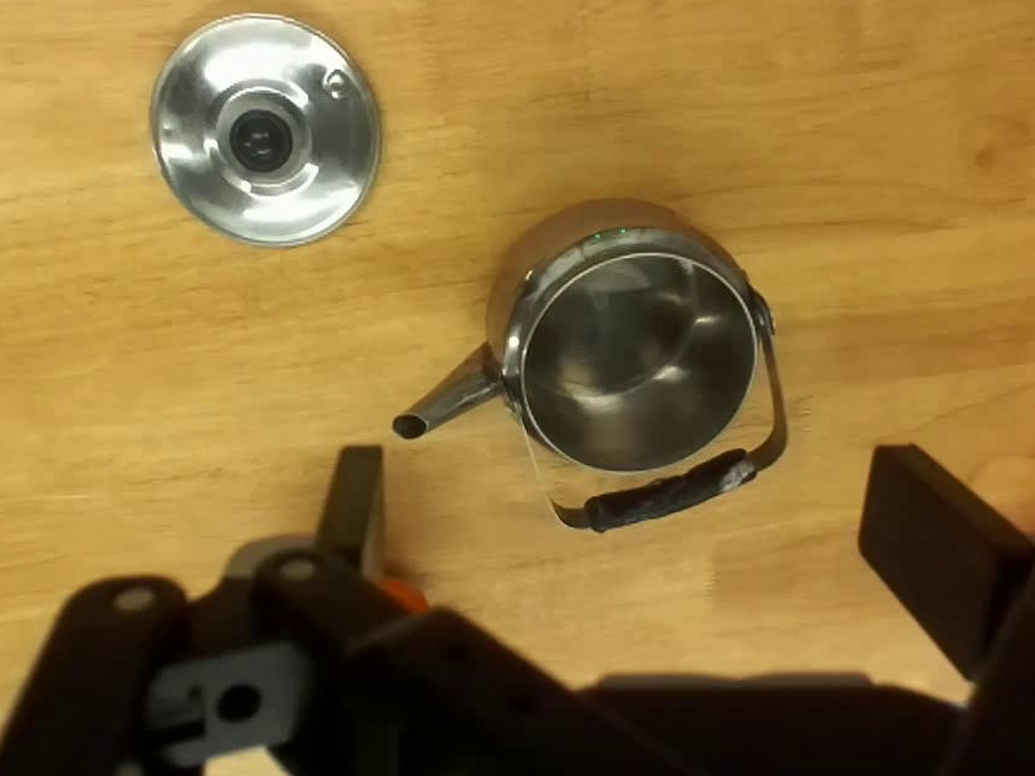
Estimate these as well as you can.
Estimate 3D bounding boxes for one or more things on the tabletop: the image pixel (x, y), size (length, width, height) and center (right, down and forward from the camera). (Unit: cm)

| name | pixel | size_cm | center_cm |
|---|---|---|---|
| silver metal lid | [263, 128] | [9.1, 9.0, 3.0] | [-10.4, -10.5, 36.8] |
| silver metal kettle | [621, 338] | [14.7, 13.4, 7.5] | [4.7, -0.9, 40.7] |

